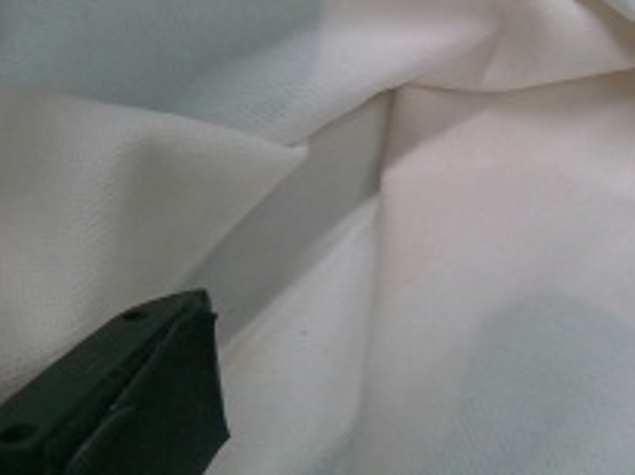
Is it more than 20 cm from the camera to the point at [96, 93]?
no
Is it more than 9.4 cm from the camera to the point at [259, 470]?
yes
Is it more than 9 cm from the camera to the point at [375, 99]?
yes
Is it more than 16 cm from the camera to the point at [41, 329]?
no
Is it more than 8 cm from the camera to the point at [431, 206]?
yes
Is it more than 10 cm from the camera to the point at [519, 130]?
yes
